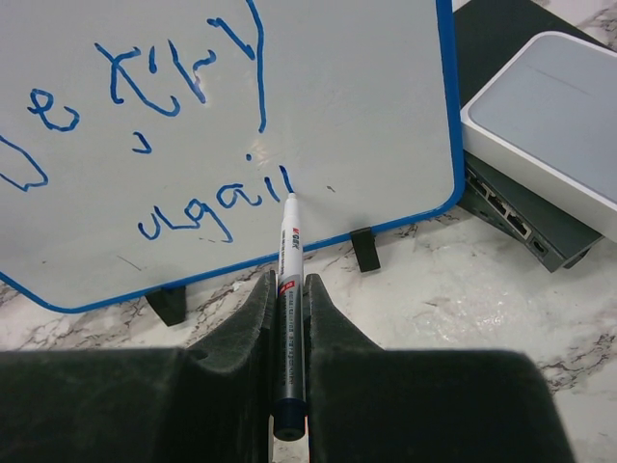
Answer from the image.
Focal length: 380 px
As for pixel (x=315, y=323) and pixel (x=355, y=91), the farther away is pixel (x=355, y=91).
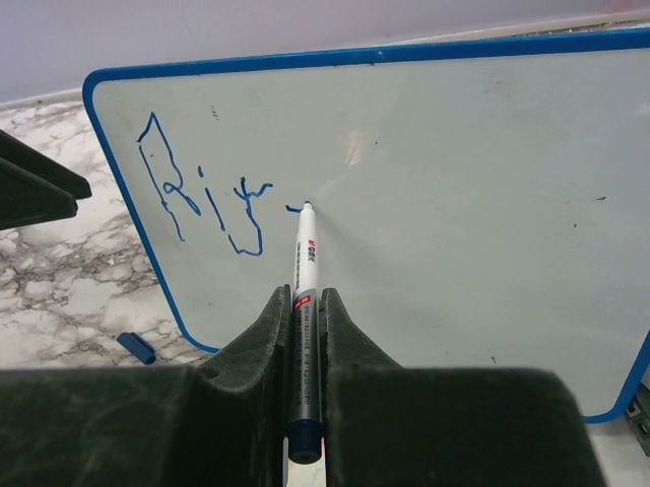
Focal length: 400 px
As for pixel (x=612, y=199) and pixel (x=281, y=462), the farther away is pixel (x=612, y=199).
